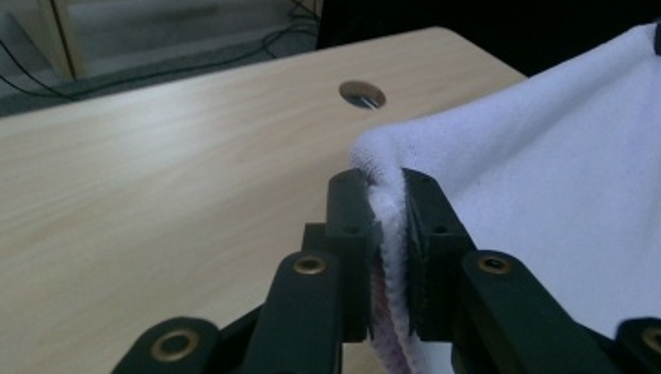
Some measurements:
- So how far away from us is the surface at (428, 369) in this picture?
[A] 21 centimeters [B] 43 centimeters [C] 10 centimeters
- C
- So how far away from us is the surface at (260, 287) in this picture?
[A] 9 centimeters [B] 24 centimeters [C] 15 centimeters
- B
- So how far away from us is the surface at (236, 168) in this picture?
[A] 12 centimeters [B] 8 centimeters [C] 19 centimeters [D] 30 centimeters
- D
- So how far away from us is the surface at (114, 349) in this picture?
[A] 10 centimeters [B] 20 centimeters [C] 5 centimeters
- B
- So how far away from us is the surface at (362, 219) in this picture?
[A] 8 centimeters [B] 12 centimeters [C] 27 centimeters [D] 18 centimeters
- A
